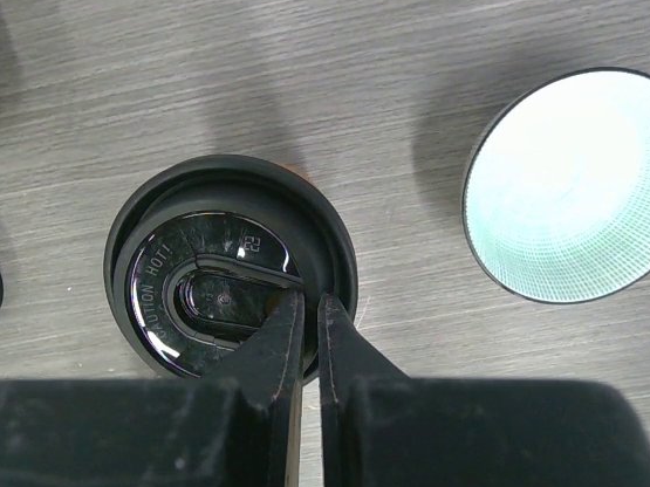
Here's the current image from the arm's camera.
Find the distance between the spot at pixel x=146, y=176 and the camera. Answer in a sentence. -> It's roughly 27.1 centimeters from the lens.
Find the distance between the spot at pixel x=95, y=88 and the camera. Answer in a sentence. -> It's roughly 25.4 centimeters from the lens.
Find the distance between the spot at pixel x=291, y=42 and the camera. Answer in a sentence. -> It's roughly 24.7 centimeters from the lens.
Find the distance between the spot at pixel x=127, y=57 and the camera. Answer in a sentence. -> It's roughly 25.0 centimeters from the lens.
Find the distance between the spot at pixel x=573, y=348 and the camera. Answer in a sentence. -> It's roughly 30.9 centimeters from the lens.
